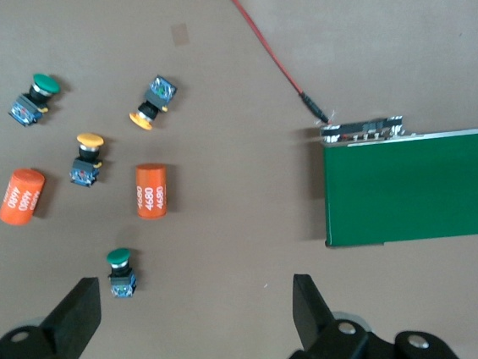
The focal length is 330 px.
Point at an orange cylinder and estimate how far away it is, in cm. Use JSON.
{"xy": [25, 185], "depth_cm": 50.4}
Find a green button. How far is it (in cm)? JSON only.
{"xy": [44, 81], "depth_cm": 48.4}
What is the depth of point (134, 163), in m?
0.534
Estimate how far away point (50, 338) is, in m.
0.110
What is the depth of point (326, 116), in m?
0.501
